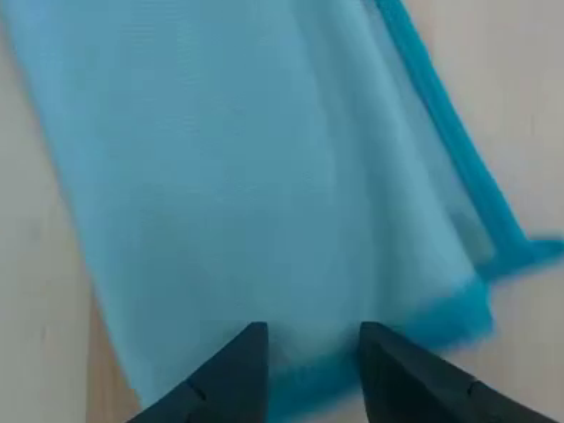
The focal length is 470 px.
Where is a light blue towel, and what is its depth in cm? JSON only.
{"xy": [283, 193], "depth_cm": 12.0}
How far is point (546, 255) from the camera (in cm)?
12.5
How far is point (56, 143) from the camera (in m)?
0.119
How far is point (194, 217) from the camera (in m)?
0.119
